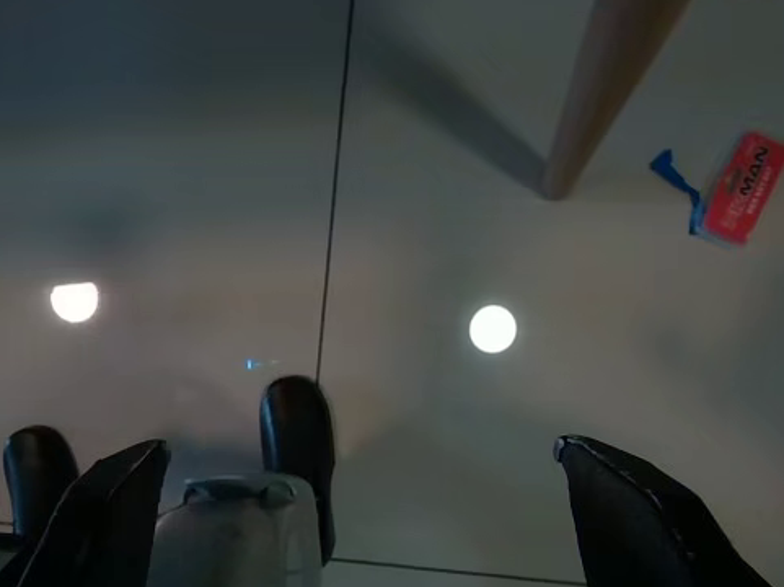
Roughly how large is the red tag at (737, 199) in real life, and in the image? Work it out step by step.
True size ≈ 9.8 cm
Endpoints: (717, 237), (769, 139)
Apparent size = √((769 − 717)² + (237 − 139)²) = 111 px
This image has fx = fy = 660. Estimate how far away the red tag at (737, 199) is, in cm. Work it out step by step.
Depth = focal length × true size ÷ apparent size = 660 × 9.8 ÷ 111 = 58.3 cm
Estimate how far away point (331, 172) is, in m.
0.641
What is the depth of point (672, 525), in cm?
8.0
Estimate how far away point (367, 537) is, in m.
0.666
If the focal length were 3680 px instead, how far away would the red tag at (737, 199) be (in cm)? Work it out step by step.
Depth = focal length × true size ÷ apparent size = 3680 × 9.8 ÷ 111 = 324.9 cm
